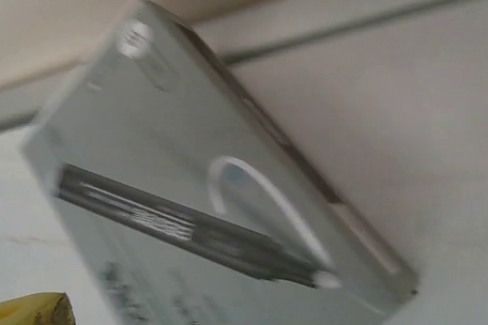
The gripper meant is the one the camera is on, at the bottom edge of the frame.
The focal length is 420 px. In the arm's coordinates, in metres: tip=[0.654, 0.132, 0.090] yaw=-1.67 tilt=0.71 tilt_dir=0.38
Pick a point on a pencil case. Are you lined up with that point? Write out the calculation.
Pencil case: at (202, 240)
Going straight down, the gripper lands at: (320, 295)
Gap right in the picture: about -0.040 m
Gap up in the picture: about 0.015 m
Picture right, in the arm's axes = (cos(yaw), sin(yaw)) = (cos(-1.67), sin(-1.67)) = (-0.099, -0.995)
Picture up, in the arm's axes = (-sin(yaw), cos(yaw)) = (0.995, -0.099)
Move = gap right * picture right + gap up * picture up = -0.040 * (-0.099, -0.995) + 0.015 * (0.995, -0.099) = (0.019, 0.038) m
Target = tip + move = (0.654, 0.132) + (0.019, 0.038) = (0.673, 0.170) m
Length of the move = sqrt(0.019^2 + 0.038^2) = 0.042 m
Lined up (within 0.02 m)? 0.042 >= 0.02, so no
